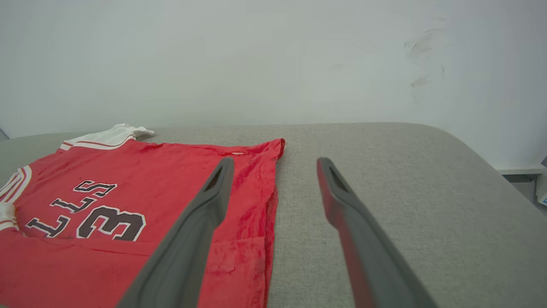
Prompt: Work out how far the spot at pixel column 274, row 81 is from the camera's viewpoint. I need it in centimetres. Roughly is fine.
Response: 55 centimetres

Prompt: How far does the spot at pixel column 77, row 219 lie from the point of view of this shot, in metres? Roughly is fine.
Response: 0.24 metres

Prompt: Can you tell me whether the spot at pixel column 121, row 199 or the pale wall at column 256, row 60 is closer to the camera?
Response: the spot at pixel column 121, row 199

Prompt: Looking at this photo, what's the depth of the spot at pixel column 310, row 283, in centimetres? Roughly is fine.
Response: 18 centimetres

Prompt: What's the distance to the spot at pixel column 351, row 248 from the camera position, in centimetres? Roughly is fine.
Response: 7 centimetres

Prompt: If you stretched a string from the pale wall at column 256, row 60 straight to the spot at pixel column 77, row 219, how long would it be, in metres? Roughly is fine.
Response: 0.46 metres

